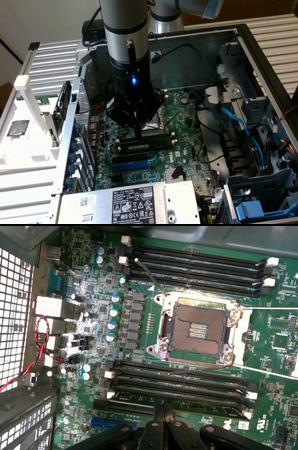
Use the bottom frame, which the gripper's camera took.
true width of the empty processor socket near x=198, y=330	0.058 m
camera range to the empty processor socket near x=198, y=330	0.201 m
